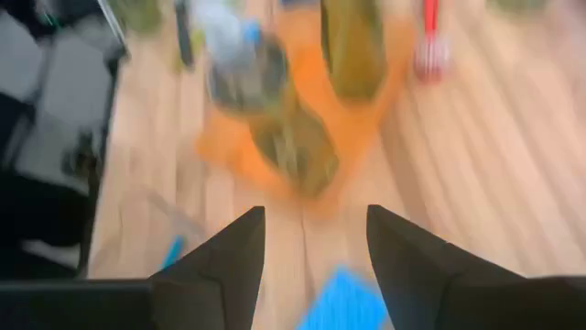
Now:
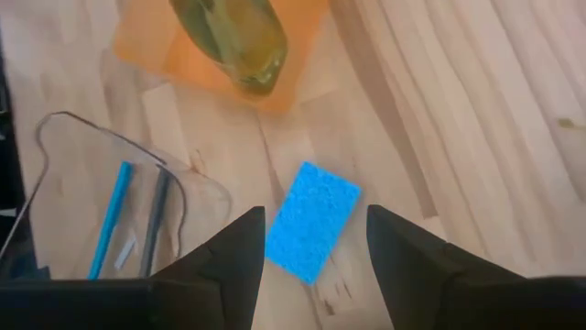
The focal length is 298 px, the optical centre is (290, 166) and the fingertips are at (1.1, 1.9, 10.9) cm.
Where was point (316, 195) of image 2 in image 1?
[347, 299]
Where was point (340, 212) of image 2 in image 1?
[369, 321]
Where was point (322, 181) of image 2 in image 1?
[354, 284]
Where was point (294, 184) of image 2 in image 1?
[327, 284]
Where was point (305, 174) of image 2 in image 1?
[338, 276]
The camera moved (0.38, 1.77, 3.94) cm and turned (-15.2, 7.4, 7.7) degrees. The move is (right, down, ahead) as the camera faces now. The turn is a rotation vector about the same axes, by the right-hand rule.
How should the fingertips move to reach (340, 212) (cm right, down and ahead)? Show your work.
In image 1: (369, 321)
Lens distortion: small
Without the rotation = (369, 321) rotated by (15.2, -7.4, -7.7) degrees = (337, 220)
Shift in y = 220 - 212 = 8 px, too small to triangulate
Depth ~ 28.3 cm
Right of the camera = (x - centre x) * depth / focal length = (340 - 290) * 28.3 / 298 = 4.7 cm
Down from the camera = (y - centre y) * depth / focal length = (212 - 166) * 28.3 / 298 = 4.4 cm
Offset = (right, down, depth) - fingertips = (4.7, 4.4, 28.3) - (1.1, 1.9, 10.9) = (3.6, 2.5, 17.4) cm
Is that point where the fingertips would close? no
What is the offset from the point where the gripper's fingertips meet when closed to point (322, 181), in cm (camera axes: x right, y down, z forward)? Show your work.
In image 1: (354, 284)
Lens distortion: small, but the shift is too small to rely on once the turn is undone
Depth ~ 29.0 cm
Right of the camera = (x - centre x) * depth / focal length = (322 - 290) * 29.0 / 298 = 3.1 cm
Down from the camera = (y - centre y) * depth / focal length = (181 - 166) * 29.0 / 298 = 1.5 cm
Offset = (right, down, depth) - fingertips = (3.1, 1.5, 29.0) - (1.1, 1.9, 10.9) = (2.0, -0.4, 18.1) cm
Is that point where the fingertips would close? no
